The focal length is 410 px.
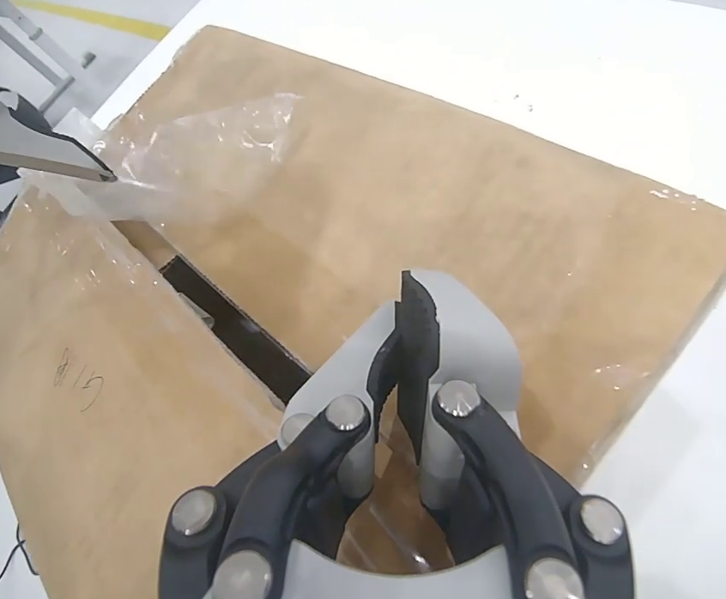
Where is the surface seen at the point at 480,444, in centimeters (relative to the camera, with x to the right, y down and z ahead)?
(2.1, 2.7, 7.4)

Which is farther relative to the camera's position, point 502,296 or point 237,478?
point 502,296

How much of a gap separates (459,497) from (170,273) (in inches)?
6.53

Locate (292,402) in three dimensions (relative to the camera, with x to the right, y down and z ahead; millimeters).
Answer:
(-17, 23, 93)

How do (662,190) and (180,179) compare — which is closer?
(662,190)

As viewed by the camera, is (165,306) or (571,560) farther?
(165,306)

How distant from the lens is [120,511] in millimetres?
147

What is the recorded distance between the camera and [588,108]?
0.32 meters

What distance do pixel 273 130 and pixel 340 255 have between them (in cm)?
8.4

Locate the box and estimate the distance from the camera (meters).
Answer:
(476, 211), 0.142 meters

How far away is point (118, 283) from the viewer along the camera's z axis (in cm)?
19.1

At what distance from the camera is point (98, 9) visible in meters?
2.72

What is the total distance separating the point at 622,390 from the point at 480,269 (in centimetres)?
5.6

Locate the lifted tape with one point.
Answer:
[209, 134]

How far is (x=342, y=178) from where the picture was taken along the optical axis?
173 mm

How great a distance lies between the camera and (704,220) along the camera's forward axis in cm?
10.8

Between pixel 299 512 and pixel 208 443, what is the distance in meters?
0.08

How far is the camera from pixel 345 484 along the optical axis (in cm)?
8.4

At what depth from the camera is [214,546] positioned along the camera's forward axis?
0.223 feet
